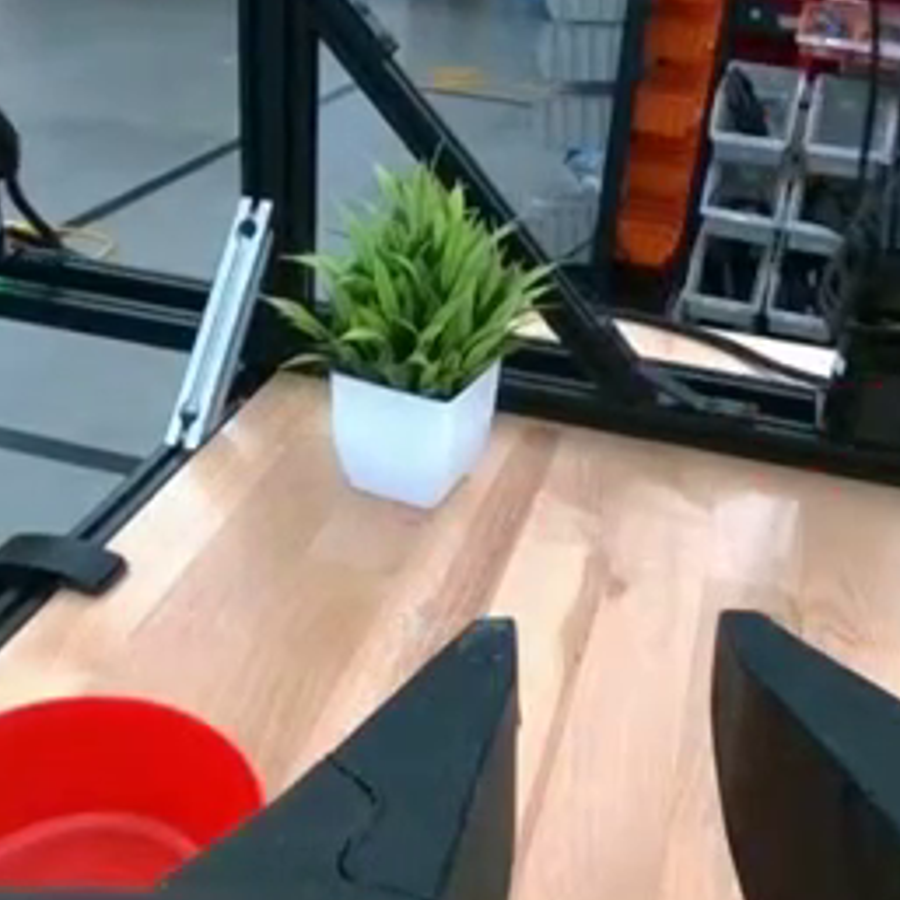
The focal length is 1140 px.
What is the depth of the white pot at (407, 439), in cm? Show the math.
True size ≈ 7.7 cm
Edges: (338, 444), (488, 434)
Size in the image = √((488 − 338)² + (444 − 434)²) = 150 px
Depth = focal length × true size ÷ size in the image = 1140 × 7.7 ÷ 150 = 58.5 cm
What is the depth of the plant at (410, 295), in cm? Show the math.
True size ≈ 9.6 cm
Edges: (341, 368), (481, 222)
Size in the image = √((481 − 341)² + (368 − 222)²) = 202 px
Depth = focal length × true size ÷ size in the image = 1140 × 9.6 ÷ 202 = 54.2 cm
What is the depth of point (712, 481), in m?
0.629
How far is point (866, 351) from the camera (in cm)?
62.4
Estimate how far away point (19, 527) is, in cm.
185.3
